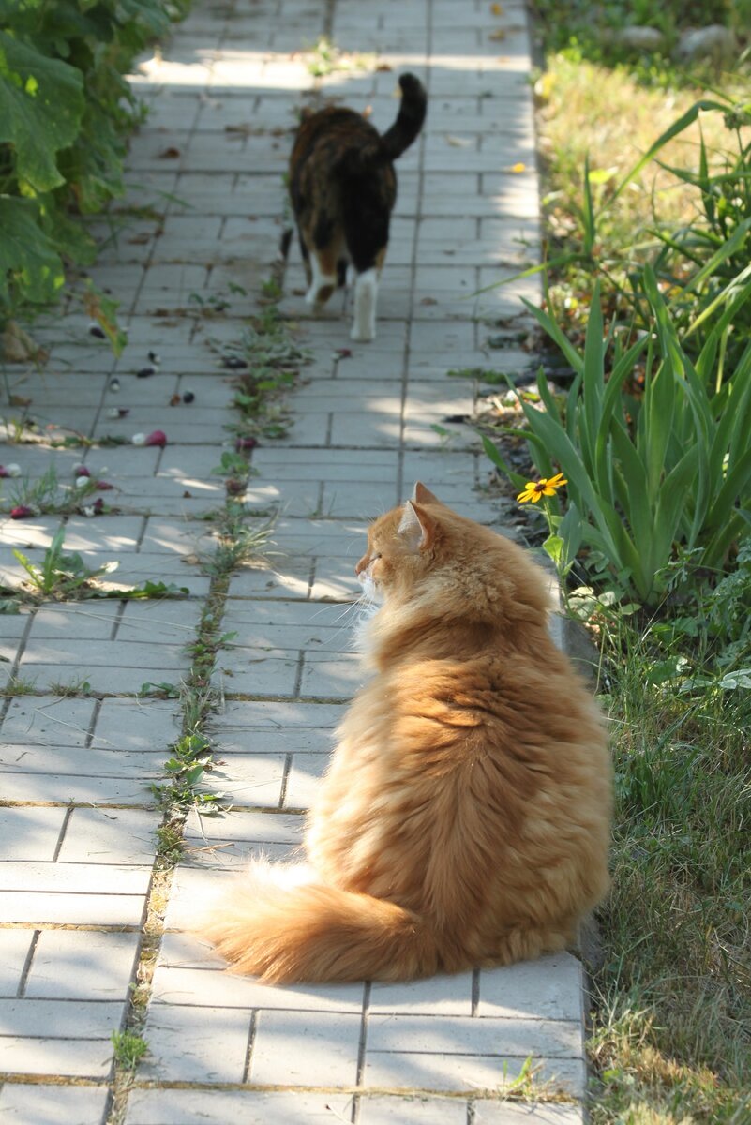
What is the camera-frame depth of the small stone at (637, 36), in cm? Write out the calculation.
Edge pixels: (611, 34), (663, 40)
Real span across the line of sight ≈ 35.2 cm
Apparent span = sqrt((663 - 611)^2 + (40 - 34)^2) = 52 px
Focal length ≈ 2630 px
Depth = focal length * real span / apparent span = 2630 * 35.2 / 52 = 1780.3 cm
